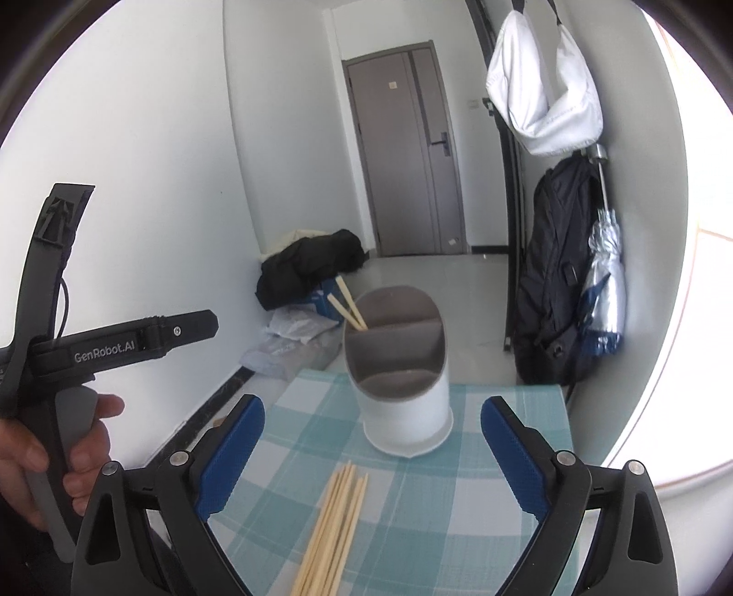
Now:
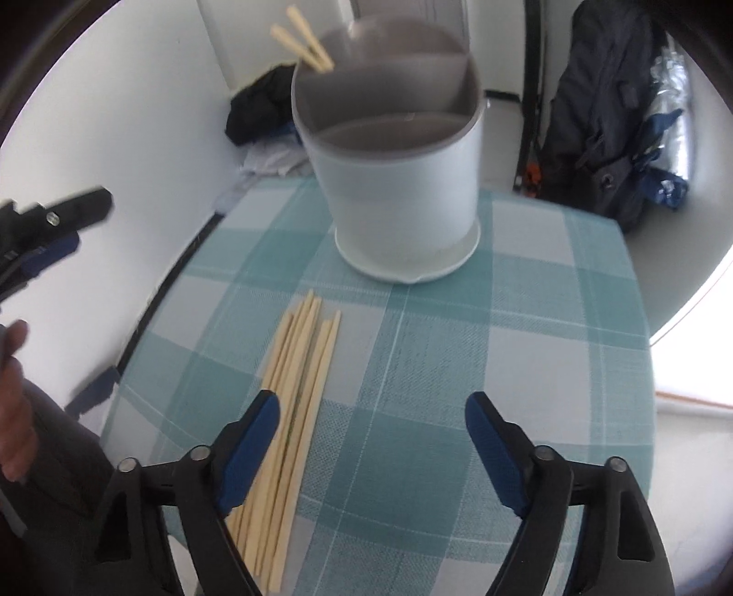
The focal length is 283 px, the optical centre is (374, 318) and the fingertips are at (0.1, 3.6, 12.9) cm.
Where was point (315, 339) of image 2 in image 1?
[353, 488]
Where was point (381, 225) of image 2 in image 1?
[393, 429]
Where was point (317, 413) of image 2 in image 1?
[355, 527]
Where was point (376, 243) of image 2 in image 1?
[390, 437]
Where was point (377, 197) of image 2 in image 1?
[391, 417]
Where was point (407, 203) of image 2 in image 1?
[406, 420]
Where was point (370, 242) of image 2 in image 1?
[386, 437]
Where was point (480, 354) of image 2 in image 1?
[450, 494]
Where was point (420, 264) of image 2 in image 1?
[415, 447]
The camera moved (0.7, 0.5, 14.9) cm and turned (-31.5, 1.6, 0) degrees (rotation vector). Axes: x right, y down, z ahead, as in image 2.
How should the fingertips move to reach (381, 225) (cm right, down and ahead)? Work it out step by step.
Same point in image 1: (393, 429)
Lens distortion: too large to triangulate
Depth ≈ 15.6 cm
Right of the camera ≈ 0.4 cm
Down from the camera ≈ -5.3 cm
From the fingertips = (right, down, depth) − fingertips = (0.4, -5.3, 15.6) − (0.1, 3.6, 12.9) = (0.3, -8.9, 2.7) cm
If I closed now, would that point be between the fingertips? no
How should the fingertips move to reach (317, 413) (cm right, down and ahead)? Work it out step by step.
Same point in image 1: (355, 527)
Lens distortion: too large to triangulate
Depth ≈ 16.1 cm
Right of the camera ≈ -3.5 cm
Down from the camera ≈ 5.7 cm
From the fingertips = (right, down, depth) − fingertips = (-3.5, 5.7, 16.1) − (0.1, 3.6, 12.9) = (-3.6, 2.1, 3.2) cm
If I closed now, would that point be between the fingertips? no
